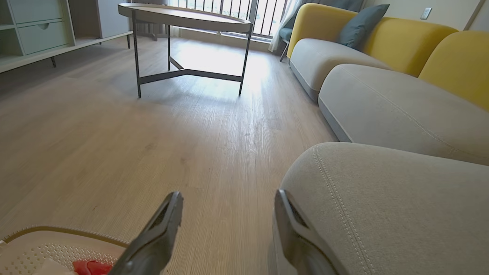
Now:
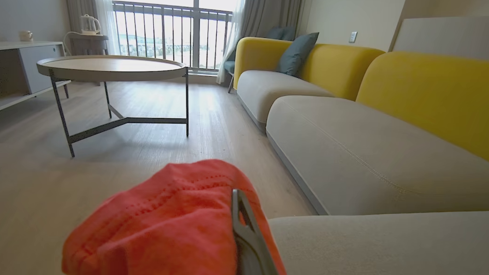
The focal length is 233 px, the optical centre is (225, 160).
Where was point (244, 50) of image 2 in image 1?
[304, 16]
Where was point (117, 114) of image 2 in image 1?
[177, 65]
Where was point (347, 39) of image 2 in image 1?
[418, 15]
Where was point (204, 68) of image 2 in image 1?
[258, 34]
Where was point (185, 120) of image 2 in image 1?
[240, 78]
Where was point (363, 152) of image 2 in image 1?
[421, 115]
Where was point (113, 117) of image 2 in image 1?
[173, 68]
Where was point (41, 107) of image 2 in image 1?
[107, 53]
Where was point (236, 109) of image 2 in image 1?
[287, 77]
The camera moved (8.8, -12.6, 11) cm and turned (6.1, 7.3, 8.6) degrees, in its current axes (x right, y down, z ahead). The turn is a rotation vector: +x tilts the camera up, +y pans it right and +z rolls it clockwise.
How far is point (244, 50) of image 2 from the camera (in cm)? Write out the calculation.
In image 1: (304, 16)
Lens distortion: small
With the camera's turn undone = (304, 16) rotated by (-6.1, -7.3, -8.6) degrees = (250, 45)
Shift in x = 250 - 244 = 6 px, too small to triangulate
Depth by eye ≈ 256.9 cm
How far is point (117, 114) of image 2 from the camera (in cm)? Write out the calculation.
In image 1: (177, 65)
Lens distortion: small
With the camera's turn undone = (177, 65) rotated by (-6.1, -7.3, -8.6) degrees = (135, 100)
Shift in x = 135 - 117 = 18 px
Pixels from centre = 135 - 225 = -90 px
Depth = (focal length * move right - pixels from centre * move ahead) / shift = (233 * 8.8 - (-90) * 11) / 18 = (2050.4 - (-990)) / 18 = 3040.4 / 18 = 168.9 cm
